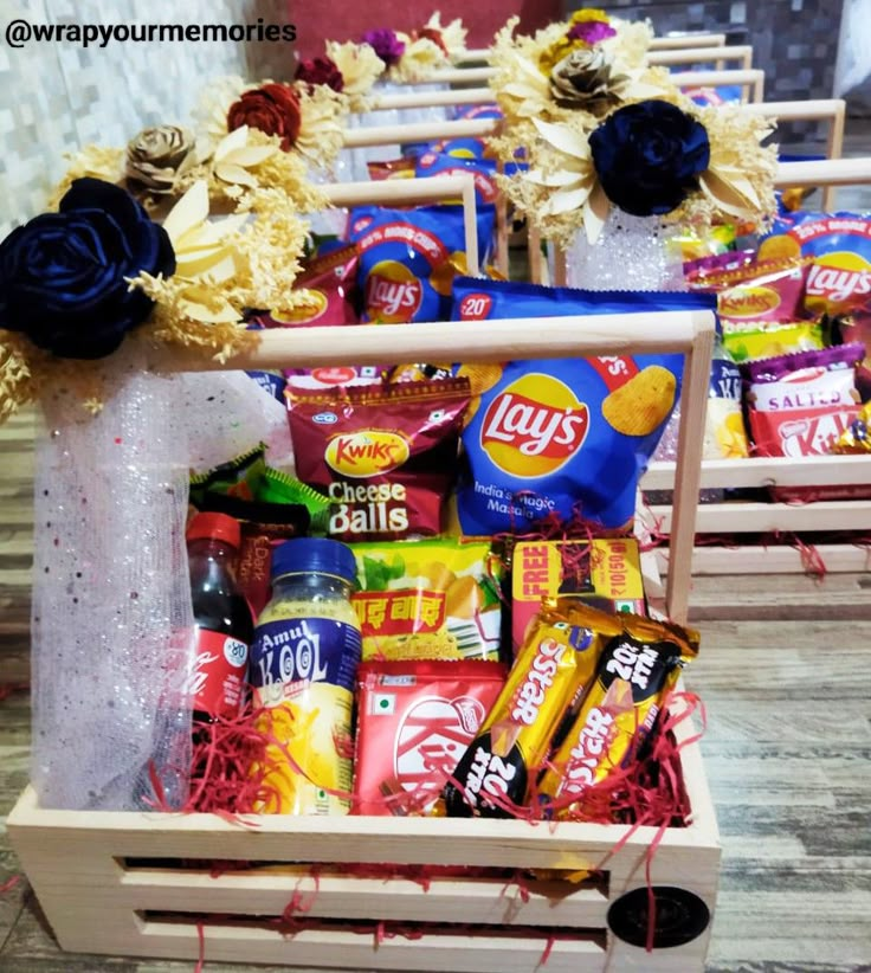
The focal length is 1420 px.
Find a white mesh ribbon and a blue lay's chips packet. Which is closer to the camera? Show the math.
White mesh ribbon: at (124, 577), depth ~ 69.0 cm
Blue lay's chips packet: at (562, 414), depth ~ 82.5 cm
Compare the depths: 69.0 < 82.5
Closer to the camera: white mesh ribbon
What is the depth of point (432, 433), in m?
0.851
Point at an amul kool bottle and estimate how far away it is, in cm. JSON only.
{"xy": [307, 677], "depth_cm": 72.8}
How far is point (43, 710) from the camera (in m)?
0.693
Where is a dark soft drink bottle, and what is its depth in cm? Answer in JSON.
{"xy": [218, 618], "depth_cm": 75.9}
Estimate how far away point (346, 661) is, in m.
0.742
